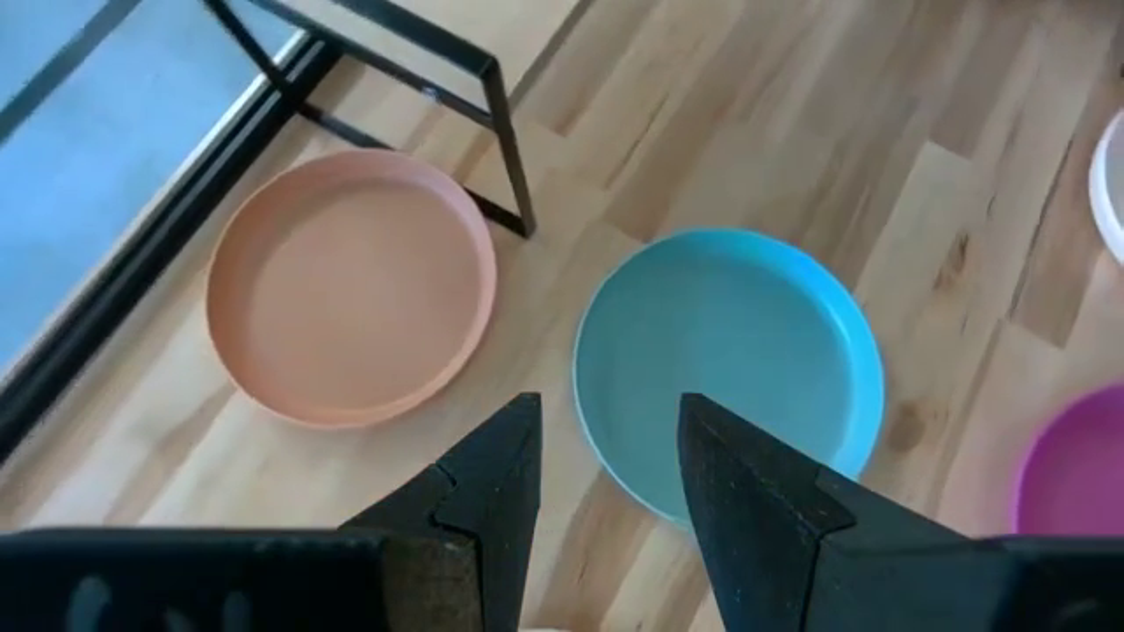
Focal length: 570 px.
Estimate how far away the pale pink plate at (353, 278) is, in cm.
35.7
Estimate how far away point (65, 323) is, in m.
0.360
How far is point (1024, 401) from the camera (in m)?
0.355
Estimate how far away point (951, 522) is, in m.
0.336
